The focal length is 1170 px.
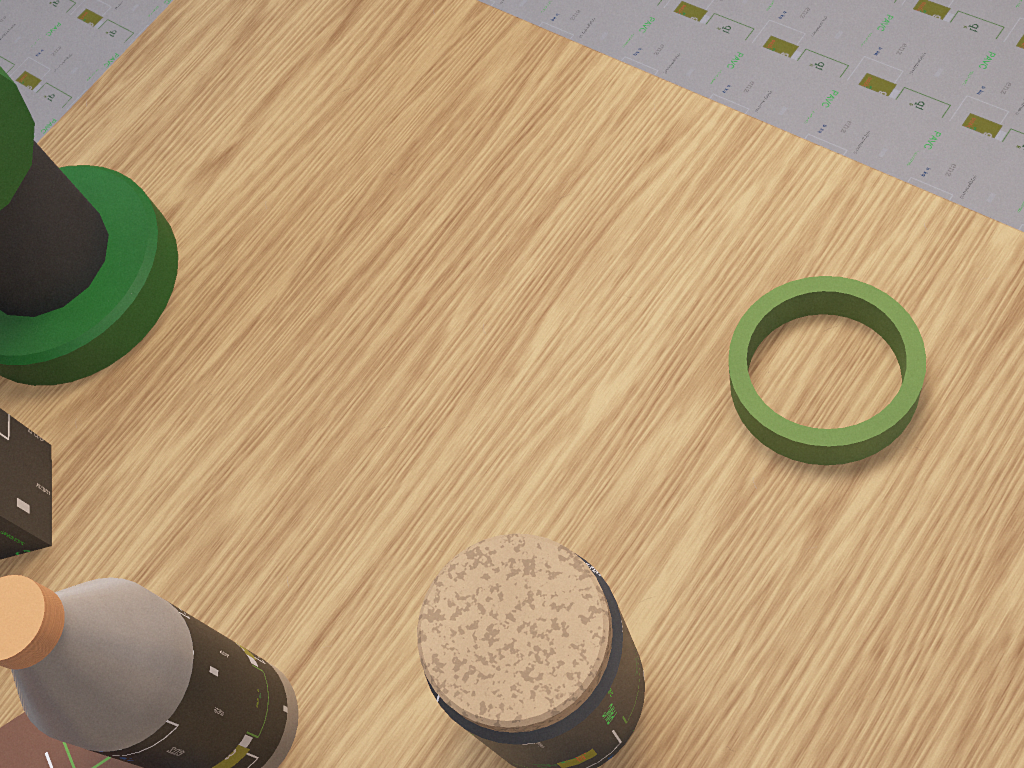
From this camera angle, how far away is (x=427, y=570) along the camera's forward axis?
1.942ft

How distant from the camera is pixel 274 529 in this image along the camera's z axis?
2.031 ft

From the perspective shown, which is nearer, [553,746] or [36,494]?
[553,746]

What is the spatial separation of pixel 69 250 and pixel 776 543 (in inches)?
16.19

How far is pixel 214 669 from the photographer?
48.6 centimetres

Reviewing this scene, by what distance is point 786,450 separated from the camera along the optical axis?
0.573m

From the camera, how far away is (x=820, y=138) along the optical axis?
160.1 centimetres

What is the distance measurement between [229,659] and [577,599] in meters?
0.162

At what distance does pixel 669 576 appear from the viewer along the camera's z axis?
22.29 inches

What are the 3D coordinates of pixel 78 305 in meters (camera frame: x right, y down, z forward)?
(-0.247, -0.045, 0.667)

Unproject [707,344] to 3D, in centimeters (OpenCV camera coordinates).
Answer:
(10.3, -2.1, 61.7)

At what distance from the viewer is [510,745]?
1.488ft

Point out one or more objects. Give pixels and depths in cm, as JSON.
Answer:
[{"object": "jar", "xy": [531, 653], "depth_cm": 44.4}]

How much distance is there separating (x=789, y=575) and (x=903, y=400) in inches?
3.91

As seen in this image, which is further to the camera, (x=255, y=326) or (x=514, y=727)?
(x=255, y=326)

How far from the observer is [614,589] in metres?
0.569

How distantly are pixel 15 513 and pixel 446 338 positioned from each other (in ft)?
0.804

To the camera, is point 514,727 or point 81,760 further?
point 81,760
